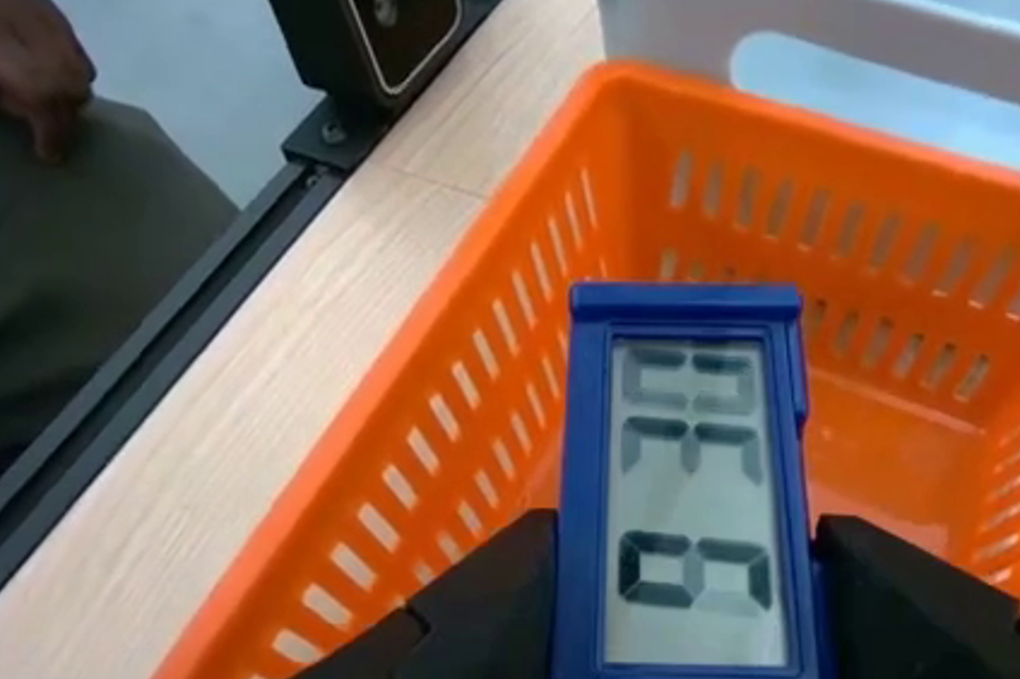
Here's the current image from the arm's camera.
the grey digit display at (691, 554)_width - 2.1 cm.
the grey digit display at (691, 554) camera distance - 9.4 cm.
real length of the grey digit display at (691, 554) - 4.2 cm.
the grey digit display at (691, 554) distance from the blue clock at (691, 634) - 0.9 cm.
